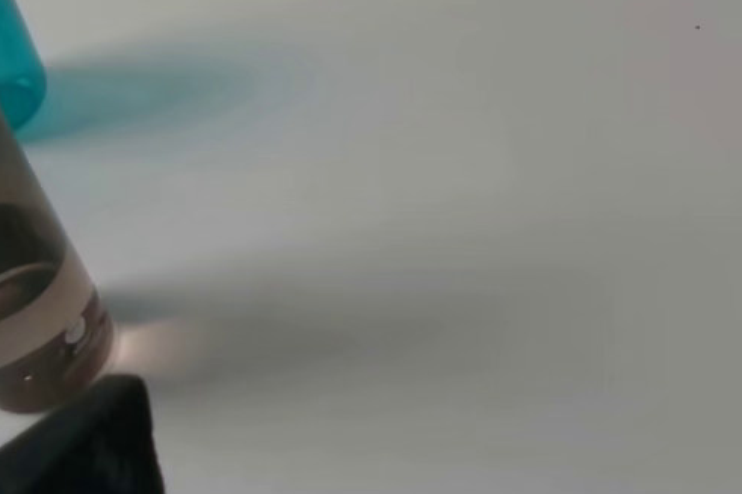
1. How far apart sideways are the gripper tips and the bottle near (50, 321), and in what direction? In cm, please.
16.2 left
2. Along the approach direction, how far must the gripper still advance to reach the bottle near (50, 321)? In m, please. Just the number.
0.215
